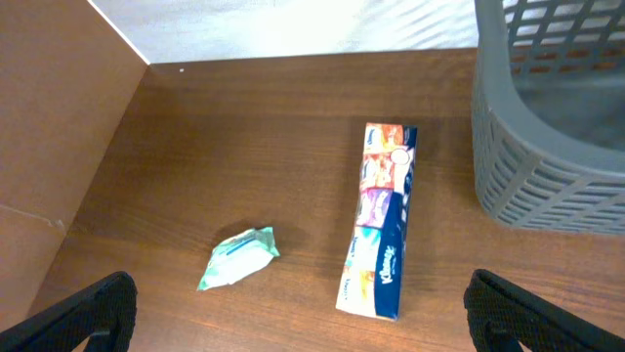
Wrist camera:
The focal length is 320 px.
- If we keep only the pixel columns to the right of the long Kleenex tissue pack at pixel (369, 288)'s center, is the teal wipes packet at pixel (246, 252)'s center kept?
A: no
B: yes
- A
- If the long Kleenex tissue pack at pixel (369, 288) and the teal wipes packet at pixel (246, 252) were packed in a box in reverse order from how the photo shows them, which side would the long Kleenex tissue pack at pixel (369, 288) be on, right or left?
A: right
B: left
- B
